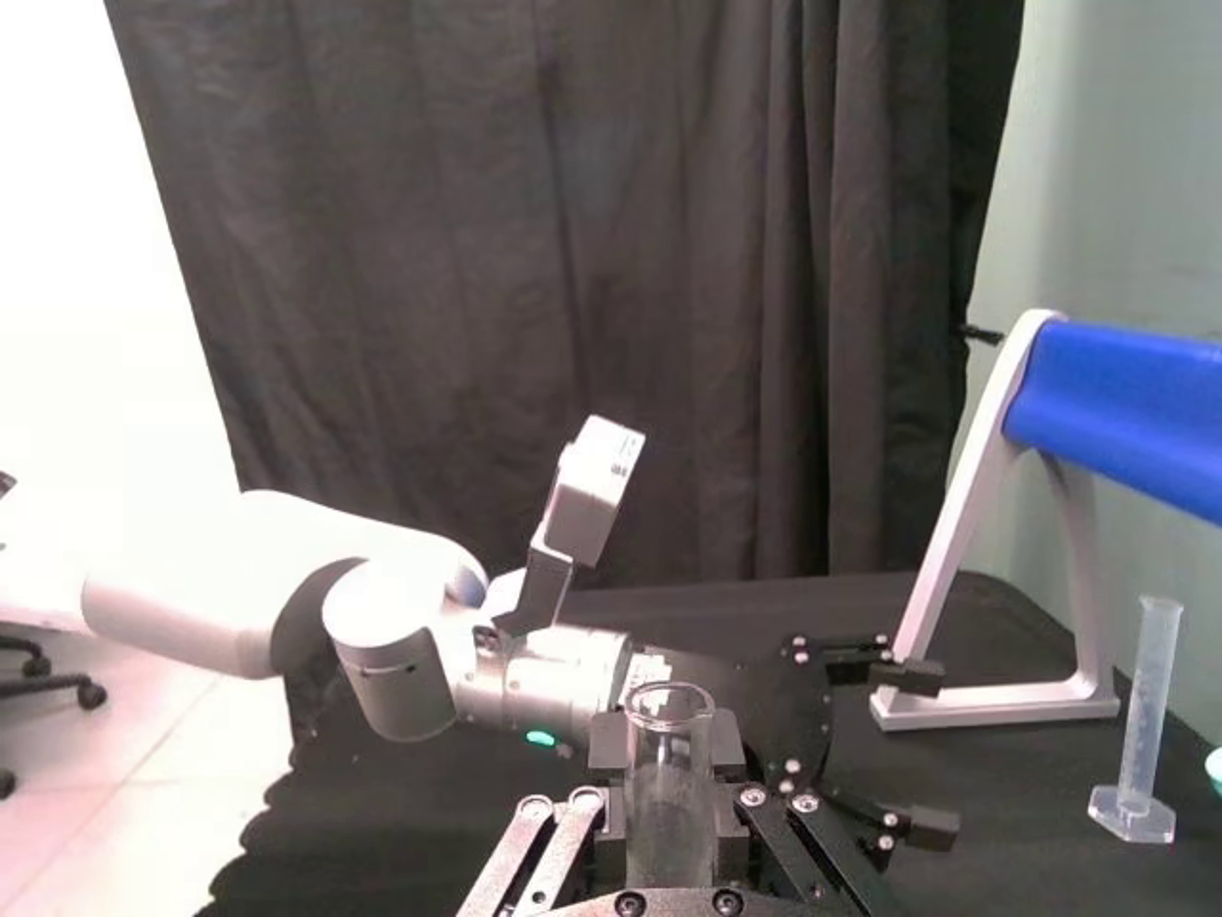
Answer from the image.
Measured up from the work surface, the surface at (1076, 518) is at 15 cm.
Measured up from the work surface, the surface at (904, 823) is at 10 cm.
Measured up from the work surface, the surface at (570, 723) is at 12 cm.
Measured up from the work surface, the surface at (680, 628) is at 0 cm.
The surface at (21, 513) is 21 cm above the work surface.
